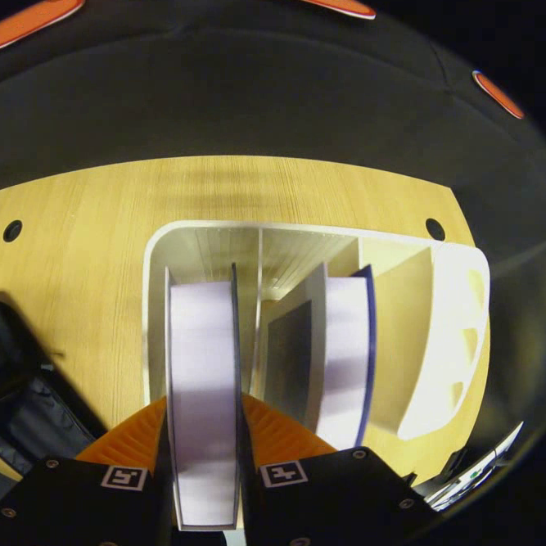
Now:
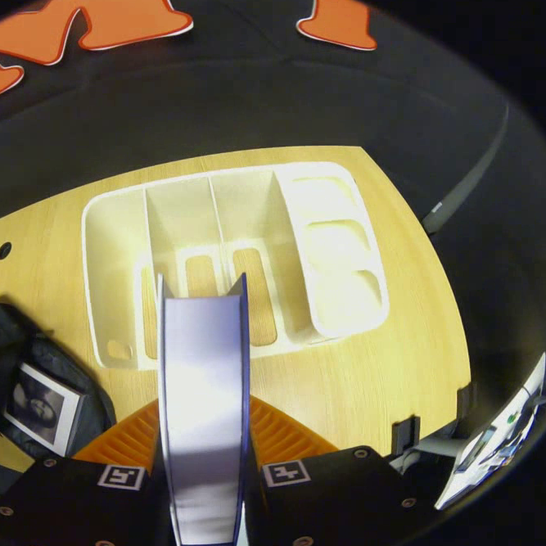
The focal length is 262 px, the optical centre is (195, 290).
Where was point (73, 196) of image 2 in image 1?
[111, 173]
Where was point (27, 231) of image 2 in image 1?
[44, 210]
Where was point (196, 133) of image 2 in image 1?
[295, 128]
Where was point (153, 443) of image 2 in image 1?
on the gripper
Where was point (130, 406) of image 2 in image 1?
hidden
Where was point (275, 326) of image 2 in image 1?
hidden
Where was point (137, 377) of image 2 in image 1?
hidden
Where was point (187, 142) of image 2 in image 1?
[278, 136]
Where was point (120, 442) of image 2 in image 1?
on the gripper
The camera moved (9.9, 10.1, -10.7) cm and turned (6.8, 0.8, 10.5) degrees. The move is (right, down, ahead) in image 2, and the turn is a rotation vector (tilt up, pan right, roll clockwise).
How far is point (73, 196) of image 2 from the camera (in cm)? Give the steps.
Same point in image 1: (111, 173)
Lens distortion: too large to triangulate
Depth by eye ≈ 57.0 cm
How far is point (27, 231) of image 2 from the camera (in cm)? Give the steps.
Same point in image 1: (44, 210)
Lens distortion: too large to triangulate
Depth by eye ≈ 55.7 cm
